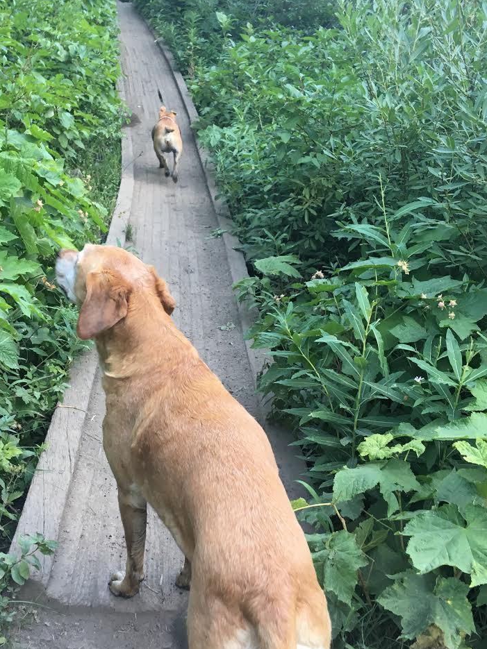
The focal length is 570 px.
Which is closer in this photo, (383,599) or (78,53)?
(383,599)

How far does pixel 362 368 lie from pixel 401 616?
1202mm

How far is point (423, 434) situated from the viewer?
8.69ft

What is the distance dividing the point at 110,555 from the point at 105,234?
136 inches

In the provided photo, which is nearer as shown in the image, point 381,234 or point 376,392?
point 376,392

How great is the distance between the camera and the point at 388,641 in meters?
2.53

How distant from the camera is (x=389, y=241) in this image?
11.8ft

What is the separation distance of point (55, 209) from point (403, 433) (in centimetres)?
309

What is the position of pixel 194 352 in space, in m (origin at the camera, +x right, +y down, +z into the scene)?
(-0.24, 0.13, 2.74)

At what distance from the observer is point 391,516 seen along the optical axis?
2.49m

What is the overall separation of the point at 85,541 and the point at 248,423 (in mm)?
1322

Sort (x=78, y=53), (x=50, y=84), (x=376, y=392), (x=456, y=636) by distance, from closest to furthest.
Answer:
(x=456, y=636)
(x=376, y=392)
(x=50, y=84)
(x=78, y=53)

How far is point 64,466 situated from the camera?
3.21 m

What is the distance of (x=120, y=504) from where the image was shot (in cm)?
262

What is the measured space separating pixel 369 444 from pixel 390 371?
77 centimetres

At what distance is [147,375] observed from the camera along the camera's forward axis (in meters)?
2.56

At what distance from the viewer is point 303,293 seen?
184 inches

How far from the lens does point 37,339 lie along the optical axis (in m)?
3.68

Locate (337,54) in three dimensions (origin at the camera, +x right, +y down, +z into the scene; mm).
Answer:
(1234, -3568, 7752)

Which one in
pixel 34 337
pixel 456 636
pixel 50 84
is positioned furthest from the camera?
pixel 50 84

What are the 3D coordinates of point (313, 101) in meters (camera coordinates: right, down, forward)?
(0.64, -2.05, 5.37)

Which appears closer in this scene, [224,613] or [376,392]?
[224,613]

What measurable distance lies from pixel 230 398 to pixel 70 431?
1.42 metres
